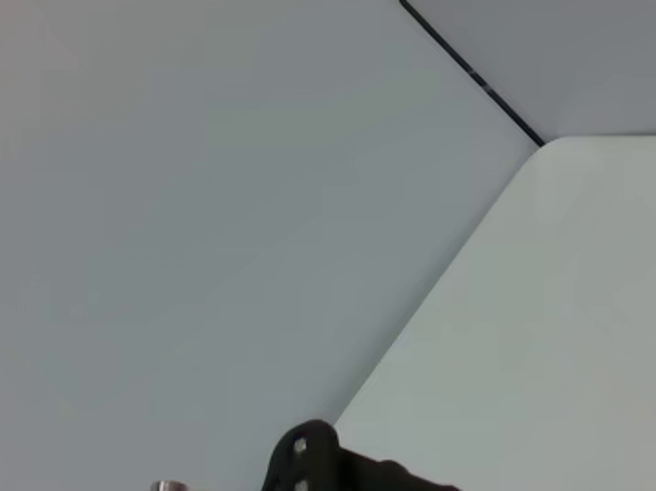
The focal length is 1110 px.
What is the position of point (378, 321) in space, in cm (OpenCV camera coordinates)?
(3.5, 5.2, 76.1)

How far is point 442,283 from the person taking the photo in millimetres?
754

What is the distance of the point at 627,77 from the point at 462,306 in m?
0.17

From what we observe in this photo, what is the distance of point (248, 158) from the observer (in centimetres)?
70.3

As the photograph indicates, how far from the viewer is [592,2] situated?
0.59m

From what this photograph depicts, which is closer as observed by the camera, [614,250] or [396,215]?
[614,250]

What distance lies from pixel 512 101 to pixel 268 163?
0.580 ft

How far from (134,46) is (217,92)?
5.8cm

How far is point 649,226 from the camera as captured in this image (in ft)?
2.01

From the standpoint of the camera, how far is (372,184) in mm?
747

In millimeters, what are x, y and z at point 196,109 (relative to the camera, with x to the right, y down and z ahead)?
(-80, -84, 685)

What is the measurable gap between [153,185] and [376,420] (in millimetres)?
202

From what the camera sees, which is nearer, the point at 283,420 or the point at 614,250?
the point at 614,250

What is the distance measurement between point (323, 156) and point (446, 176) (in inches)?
3.83

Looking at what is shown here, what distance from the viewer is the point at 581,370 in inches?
22.44

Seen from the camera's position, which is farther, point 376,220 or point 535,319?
point 376,220

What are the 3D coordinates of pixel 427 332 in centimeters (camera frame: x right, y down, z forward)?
(6.5, 5.7, 72.3)

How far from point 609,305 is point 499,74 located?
212mm

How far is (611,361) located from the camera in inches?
21.93

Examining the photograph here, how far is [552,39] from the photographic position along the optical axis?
2.152 ft

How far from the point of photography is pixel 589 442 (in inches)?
20.85
